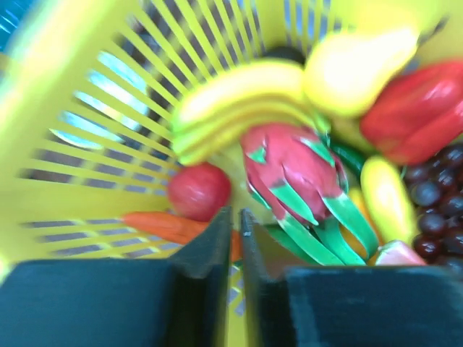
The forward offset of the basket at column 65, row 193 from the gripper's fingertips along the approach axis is 0.048m.
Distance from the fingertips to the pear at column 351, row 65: 0.167m.
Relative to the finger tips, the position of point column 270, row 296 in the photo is lower.
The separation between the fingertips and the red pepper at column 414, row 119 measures 0.172m.
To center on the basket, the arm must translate left.
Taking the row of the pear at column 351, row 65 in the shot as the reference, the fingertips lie below it.
